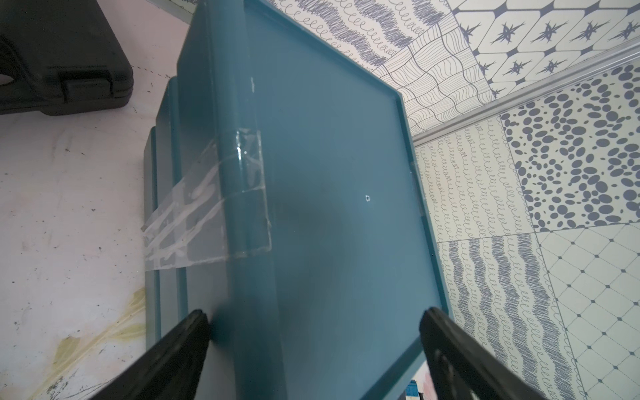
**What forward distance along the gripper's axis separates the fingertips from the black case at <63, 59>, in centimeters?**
14.7 cm

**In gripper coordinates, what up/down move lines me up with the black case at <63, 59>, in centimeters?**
up 9.8 cm

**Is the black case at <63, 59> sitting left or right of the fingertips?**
left

